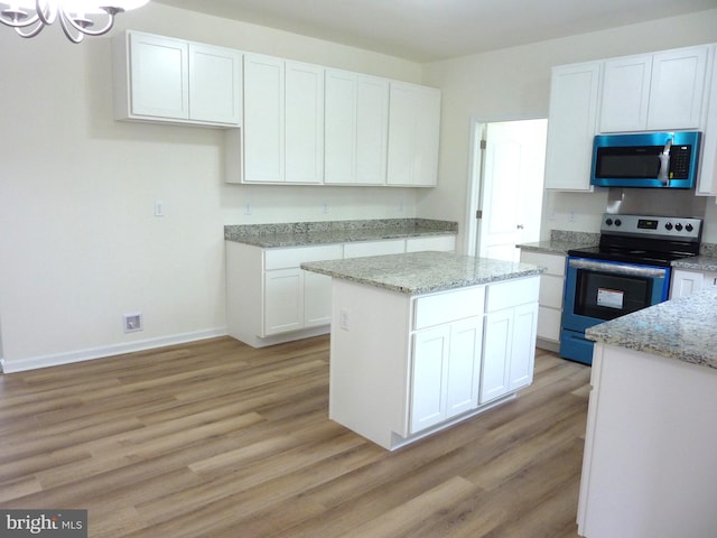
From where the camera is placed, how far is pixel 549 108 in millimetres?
4527

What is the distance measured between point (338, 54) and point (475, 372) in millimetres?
3496

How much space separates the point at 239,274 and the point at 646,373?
3387 mm

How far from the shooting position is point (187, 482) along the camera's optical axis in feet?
8.15

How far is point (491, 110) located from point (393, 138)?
39.2 inches

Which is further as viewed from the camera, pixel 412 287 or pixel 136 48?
pixel 136 48

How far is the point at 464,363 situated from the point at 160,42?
2.97 m

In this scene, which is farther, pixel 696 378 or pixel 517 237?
pixel 517 237

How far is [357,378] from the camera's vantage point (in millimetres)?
2971

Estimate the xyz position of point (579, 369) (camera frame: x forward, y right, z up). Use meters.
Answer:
(4.16, 1.69, -0.76)

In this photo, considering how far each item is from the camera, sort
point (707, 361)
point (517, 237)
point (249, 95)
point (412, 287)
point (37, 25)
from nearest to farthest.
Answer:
point (707, 361)
point (412, 287)
point (37, 25)
point (249, 95)
point (517, 237)

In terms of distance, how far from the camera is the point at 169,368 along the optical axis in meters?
3.92

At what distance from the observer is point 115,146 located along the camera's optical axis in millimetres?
3979

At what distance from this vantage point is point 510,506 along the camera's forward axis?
7.79 feet

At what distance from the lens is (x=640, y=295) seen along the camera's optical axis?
3.88 m

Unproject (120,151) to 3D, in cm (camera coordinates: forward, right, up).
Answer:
(400, -175, 86)

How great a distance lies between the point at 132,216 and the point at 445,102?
11.1ft

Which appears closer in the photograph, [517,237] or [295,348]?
[295,348]

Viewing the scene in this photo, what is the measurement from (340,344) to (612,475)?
1.54 m

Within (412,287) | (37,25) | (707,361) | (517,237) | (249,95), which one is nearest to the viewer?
(707,361)

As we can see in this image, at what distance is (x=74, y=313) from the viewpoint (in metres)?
3.95

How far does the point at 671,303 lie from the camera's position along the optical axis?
2.38 metres

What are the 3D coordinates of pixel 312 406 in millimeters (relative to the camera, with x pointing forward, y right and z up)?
(3357, -286, -845)
